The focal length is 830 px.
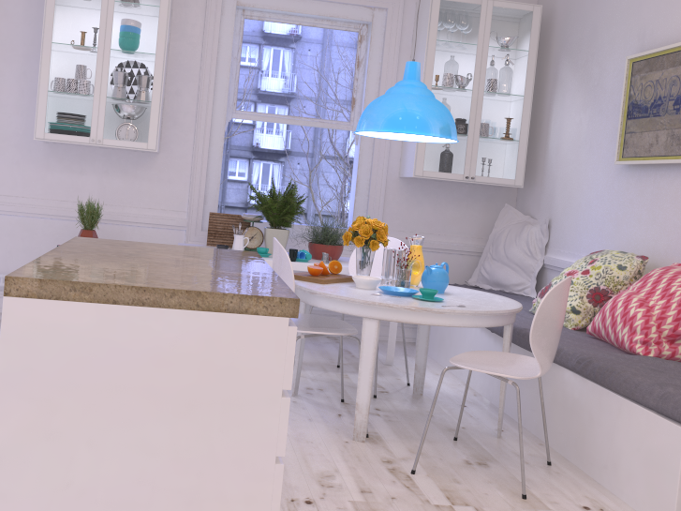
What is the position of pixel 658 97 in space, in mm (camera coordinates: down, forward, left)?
(-852, 4538, -1706)

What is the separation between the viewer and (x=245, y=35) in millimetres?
6130

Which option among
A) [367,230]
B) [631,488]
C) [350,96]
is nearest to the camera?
[631,488]

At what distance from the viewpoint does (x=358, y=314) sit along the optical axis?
369 centimetres

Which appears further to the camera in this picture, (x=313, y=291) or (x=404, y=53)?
(x=404, y=53)

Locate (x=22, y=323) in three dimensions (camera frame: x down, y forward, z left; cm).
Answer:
(15, 179, 70)

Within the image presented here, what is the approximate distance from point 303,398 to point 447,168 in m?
2.29

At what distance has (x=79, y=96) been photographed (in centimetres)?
543

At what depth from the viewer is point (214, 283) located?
79.2 inches

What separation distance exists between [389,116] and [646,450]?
1983 millimetres

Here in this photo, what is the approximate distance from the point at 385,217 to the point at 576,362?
9.07 feet

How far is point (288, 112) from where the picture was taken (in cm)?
624

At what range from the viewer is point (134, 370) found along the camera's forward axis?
1.85 meters

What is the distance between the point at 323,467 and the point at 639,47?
3.14 m

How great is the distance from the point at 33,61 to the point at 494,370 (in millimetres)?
4072

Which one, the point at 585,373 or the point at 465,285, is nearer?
the point at 585,373

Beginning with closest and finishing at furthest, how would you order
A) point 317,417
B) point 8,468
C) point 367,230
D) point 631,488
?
point 8,468, point 631,488, point 317,417, point 367,230

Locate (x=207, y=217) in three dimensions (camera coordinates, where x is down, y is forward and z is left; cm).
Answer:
(-28, 609, 98)

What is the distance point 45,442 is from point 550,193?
4680mm

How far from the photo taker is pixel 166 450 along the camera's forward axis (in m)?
1.88

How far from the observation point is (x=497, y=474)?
349 centimetres

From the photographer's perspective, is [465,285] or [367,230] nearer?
[367,230]

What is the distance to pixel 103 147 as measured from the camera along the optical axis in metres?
5.81
